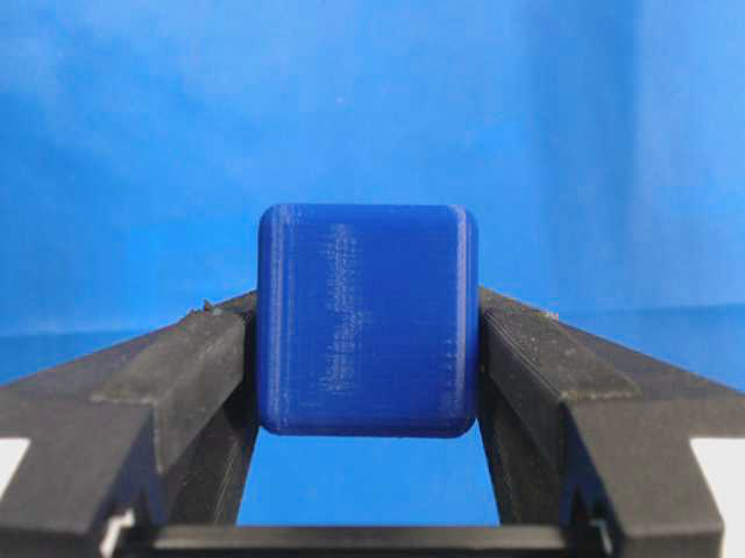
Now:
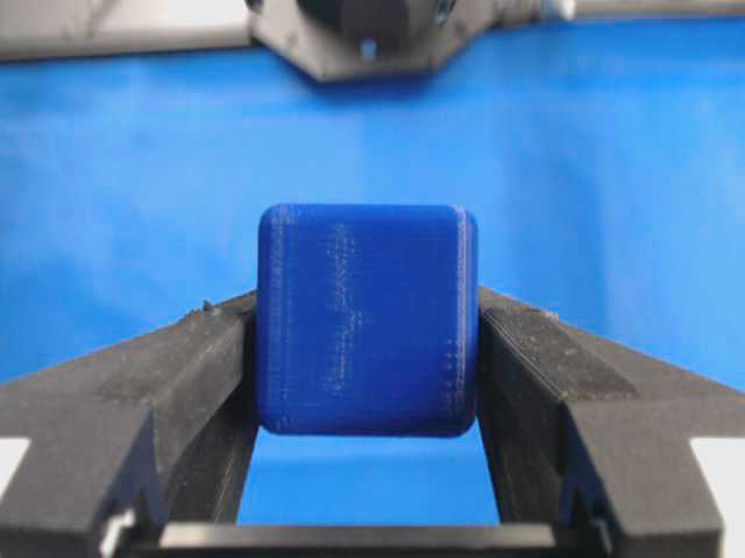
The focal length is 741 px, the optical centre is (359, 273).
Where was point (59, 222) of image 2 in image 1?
[0, 48]
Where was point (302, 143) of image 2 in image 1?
out of view
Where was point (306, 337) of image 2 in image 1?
moved
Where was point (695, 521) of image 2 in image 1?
on the gripper
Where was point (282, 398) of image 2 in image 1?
moved
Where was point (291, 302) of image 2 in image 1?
moved
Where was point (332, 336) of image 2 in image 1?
moved
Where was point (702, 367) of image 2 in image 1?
[731, 222]
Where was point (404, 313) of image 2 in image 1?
moved
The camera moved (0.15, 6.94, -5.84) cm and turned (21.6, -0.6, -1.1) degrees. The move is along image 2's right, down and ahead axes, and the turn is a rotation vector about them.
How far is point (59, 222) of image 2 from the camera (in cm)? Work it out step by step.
Same point in image 1: (0, 48)
Lens distortion: small
With the camera's turn undone = (0, 48) rotated by (-21.6, 0.6, 1.1) degrees = (26, 328)
Shift in y = 328 - 222 = 106 px
Pixels from centre = 328 - 273 = 55 px
Depth = (focal length × move down - pixels from centre × move ahead) / shift = (741 × 6.94 - 55 × (-5.84)) / 106 = (5142.54 - (-321.2)) / 106 = 5463.74 / 106 = 51.5 cm
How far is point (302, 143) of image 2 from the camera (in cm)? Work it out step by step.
Same point in image 1: out of view, so can't triangulate
Estimated depth ≈ 54.0 cm
